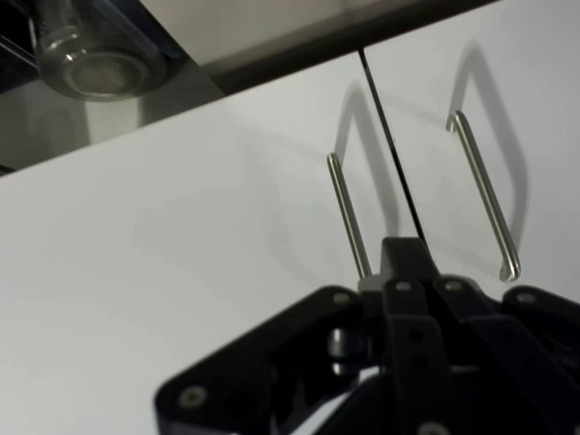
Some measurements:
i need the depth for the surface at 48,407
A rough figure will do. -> 31 cm
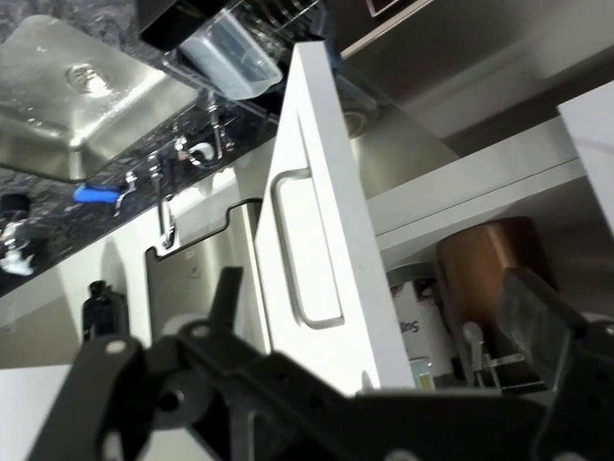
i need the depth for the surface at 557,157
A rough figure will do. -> 50 cm
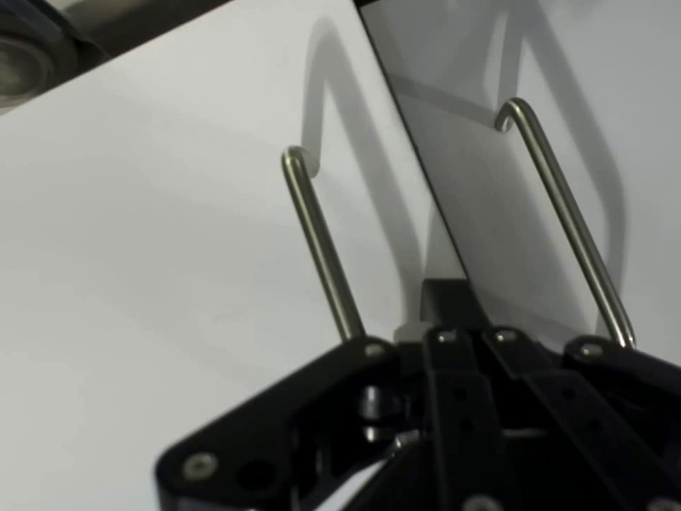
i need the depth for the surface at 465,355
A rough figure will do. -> 12 cm
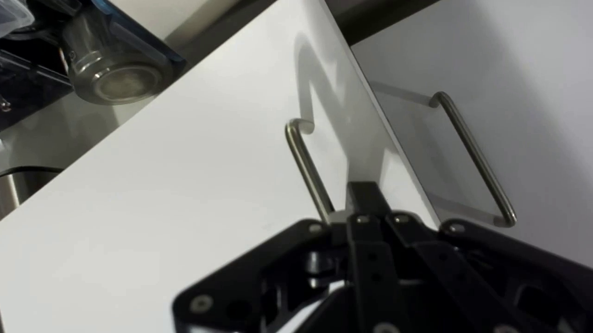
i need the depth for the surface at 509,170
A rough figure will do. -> 25 cm
